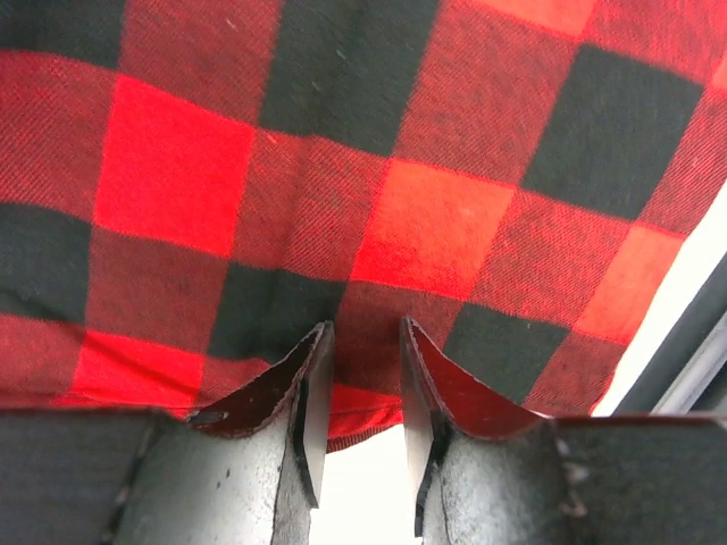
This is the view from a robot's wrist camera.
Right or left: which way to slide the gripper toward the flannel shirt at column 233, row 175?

Easy: left.

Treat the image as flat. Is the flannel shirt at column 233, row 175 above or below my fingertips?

In the image, the flannel shirt at column 233, row 175 is above the fingertips.

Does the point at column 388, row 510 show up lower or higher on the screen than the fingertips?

The point at column 388, row 510 is lower in the image.

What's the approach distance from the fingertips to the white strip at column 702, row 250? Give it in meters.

Roughly 0.018 meters ahead of the tips.

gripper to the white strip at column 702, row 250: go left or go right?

Right, that's it.

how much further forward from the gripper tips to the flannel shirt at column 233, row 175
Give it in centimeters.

1.8 centimeters from the fingertips.

